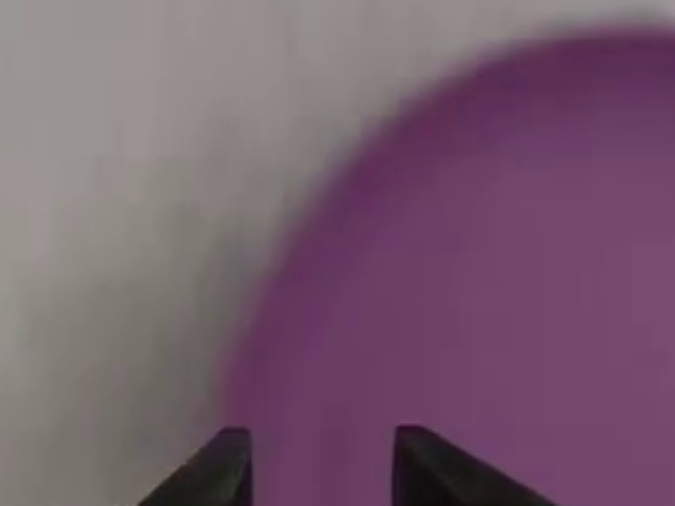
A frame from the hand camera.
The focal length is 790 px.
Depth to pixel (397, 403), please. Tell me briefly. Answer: From where the picture was taken, pixel (397, 403) is about 16.8 cm away.
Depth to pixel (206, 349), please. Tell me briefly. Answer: From where the picture was taken, pixel (206, 349) is about 16.1 cm away.
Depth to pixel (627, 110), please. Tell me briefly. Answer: From where the picture was taken, pixel (627, 110) is about 17.9 cm away.
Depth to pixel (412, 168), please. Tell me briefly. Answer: From where the picture was taken, pixel (412, 168) is about 16.3 cm away.
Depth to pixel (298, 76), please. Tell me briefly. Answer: From where the picture was taken, pixel (298, 76) is about 17.6 cm away.
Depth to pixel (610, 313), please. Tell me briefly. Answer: From where the picture was taken, pixel (610, 313) is about 19.3 cm away.
